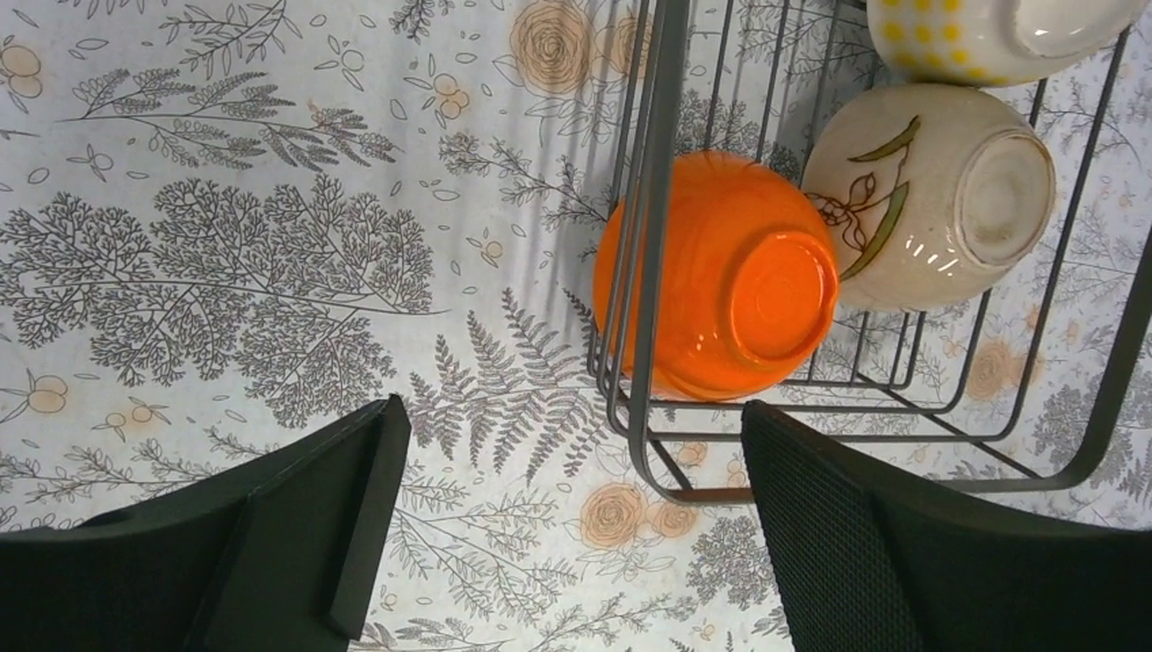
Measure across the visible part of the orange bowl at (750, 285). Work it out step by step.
Physical size ≈ 9.6 cm
Edge pixels: (738, 396), (761, 166)
Size in the image = √((761 − 738)² + (396 − 166)²) = 231 px
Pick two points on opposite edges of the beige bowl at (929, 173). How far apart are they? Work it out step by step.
Physical size ≈ 10.4 cm
Edge pixels: (897, 86), (969, 298)
Size in the image = √((969 − 897)² + (298 − 86)²) = 224 px
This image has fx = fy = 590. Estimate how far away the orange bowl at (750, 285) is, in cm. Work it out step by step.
Depth = focal length × physical size / size in the image = 590 × 9.6 / 231 = 24.5 cm
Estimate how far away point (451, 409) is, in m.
0.277
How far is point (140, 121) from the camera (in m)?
0.212
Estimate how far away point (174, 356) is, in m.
0.232
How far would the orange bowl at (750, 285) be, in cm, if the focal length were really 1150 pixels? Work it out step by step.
Depth = focal length × physical size / size in the image = 1150 × 9.6 / 231 = 47.8 cm
